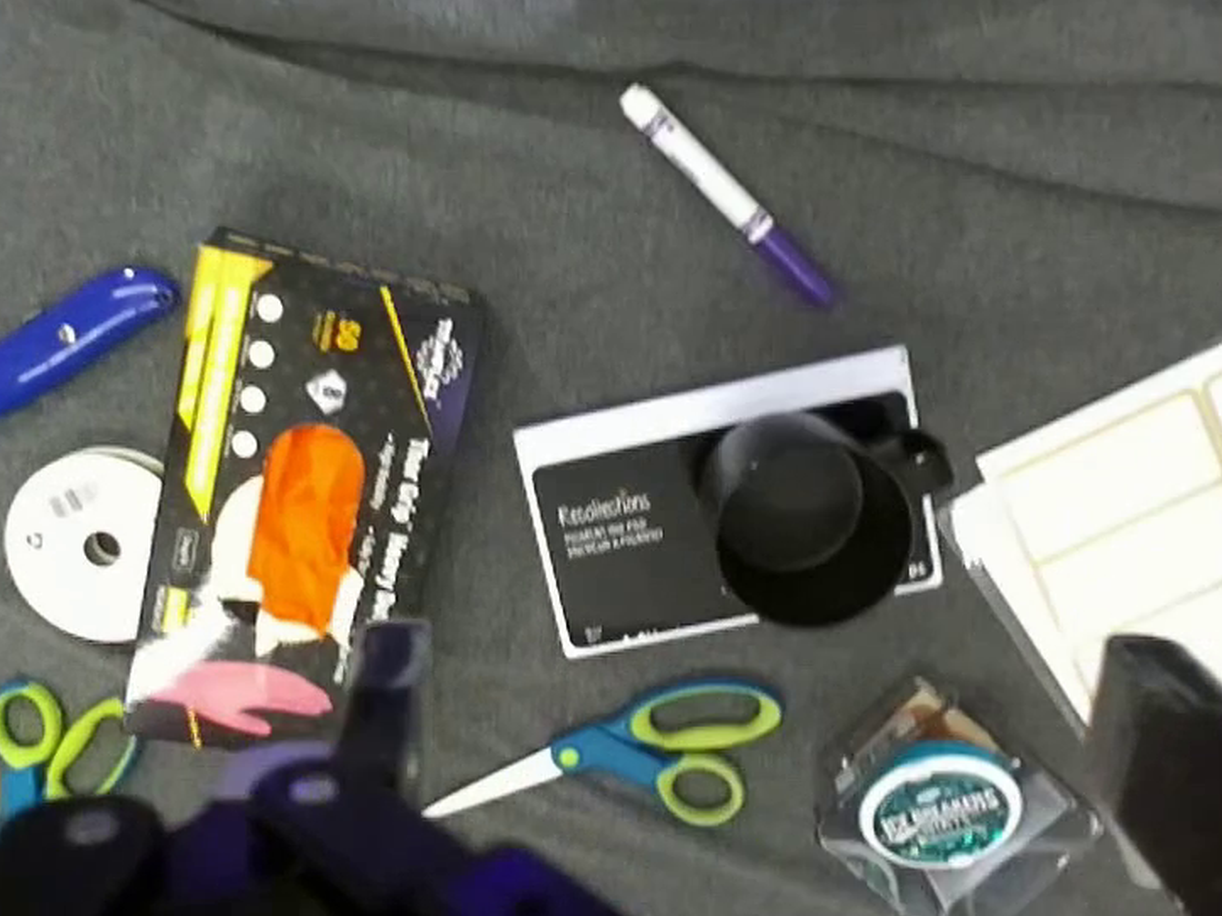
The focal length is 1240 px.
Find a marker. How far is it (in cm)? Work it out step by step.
Position in the image: (720, 183)
Edges: (625, 90), (831, 303)
Apparent size = √((831 − 625)² + (303 − 90)²) = 296 px
True size ≈ 14.1 cm
Distance = focal length × true size ÷ apparent size = 1240 × 14.1 ÷ 296 = 59.1 cm
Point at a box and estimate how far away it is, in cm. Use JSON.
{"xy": [315, 485], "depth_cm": 58.4}
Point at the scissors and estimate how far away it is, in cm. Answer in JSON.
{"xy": [626, 751], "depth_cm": 66.2}
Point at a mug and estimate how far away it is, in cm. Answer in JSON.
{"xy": [796, 521], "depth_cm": 58.8}
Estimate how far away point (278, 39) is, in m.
0.59
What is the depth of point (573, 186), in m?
0.60
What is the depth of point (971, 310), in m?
0.60
